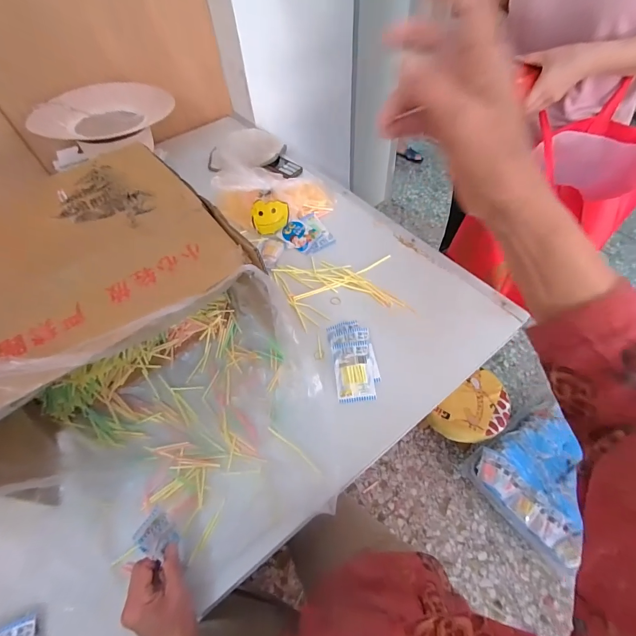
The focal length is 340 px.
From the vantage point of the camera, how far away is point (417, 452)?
45.18 inches

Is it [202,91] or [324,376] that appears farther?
[202,91]

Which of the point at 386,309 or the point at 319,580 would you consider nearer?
the point at 319,580

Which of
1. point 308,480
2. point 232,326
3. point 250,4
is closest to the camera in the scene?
point 308,480

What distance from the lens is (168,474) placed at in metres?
0.53

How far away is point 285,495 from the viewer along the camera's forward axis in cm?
50.6

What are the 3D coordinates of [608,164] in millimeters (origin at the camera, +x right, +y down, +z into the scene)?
(630, -332, 742)

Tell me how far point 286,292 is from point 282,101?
813mm

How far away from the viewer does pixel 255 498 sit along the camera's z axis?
19.96 inches

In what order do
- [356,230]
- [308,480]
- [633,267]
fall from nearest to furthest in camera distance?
1. [308,480]
2. [356,230]
3. [633,267]

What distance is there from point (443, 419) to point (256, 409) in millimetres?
684

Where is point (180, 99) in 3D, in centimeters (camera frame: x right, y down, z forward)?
(-45.4, -72.0, 113.1)

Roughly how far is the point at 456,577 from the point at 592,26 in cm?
128.5

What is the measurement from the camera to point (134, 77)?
1.06 m

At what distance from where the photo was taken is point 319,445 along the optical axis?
0.54 meters

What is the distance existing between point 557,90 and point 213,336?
761mm

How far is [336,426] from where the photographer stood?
1.814ft

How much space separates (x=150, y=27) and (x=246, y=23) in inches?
11.79

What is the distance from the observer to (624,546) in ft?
0.66

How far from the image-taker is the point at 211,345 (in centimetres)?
64.9

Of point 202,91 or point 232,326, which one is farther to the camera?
point 202,91

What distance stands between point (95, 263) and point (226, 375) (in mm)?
279

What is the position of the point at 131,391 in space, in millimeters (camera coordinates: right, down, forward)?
(-328, 129, 602)
